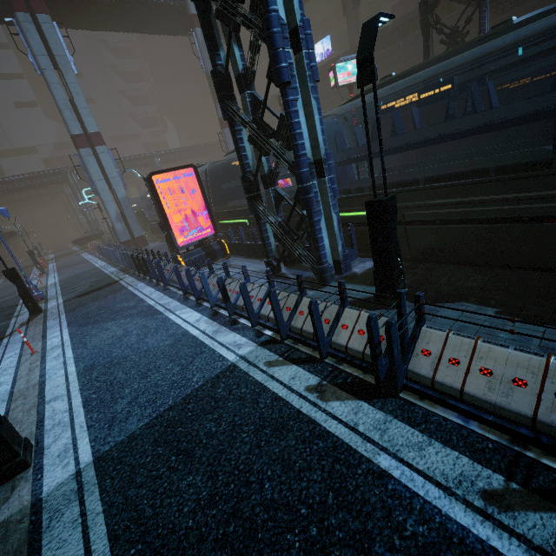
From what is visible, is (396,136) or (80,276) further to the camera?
(80,276)

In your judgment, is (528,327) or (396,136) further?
(396,136)

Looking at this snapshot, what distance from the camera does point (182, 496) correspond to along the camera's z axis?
12.0 feet

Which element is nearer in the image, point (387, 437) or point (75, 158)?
point (387, 437)

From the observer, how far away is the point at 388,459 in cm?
344

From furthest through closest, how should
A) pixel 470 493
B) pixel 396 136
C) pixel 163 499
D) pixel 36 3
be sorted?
1. pixel 36 3
2. pixel 396 136
3. pixel 163 499
4. pixel 470 493

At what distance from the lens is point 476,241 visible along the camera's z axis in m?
7.30

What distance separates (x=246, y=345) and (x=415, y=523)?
4444 millimetres

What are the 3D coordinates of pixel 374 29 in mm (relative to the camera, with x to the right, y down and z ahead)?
(1716, -4395, 4926)

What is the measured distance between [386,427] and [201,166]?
18.4 metres

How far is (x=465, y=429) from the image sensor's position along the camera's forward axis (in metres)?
3.54

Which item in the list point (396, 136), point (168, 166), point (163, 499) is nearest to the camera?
point (163, 499)

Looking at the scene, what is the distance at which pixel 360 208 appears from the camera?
936cm

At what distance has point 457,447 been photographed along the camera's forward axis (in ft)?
11.0

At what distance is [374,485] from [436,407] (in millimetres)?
1400

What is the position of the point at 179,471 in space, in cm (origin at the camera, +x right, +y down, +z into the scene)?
(-142, 278, 400)

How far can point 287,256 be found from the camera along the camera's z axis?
10.7 m

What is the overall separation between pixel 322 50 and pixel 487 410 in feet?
198

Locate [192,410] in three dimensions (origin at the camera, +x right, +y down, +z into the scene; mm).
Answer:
(-1558, 2413, 5062)

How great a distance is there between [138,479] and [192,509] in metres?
1.11

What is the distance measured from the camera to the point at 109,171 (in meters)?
24.1

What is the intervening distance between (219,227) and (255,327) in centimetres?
1200

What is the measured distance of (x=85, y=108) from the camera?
888 inches
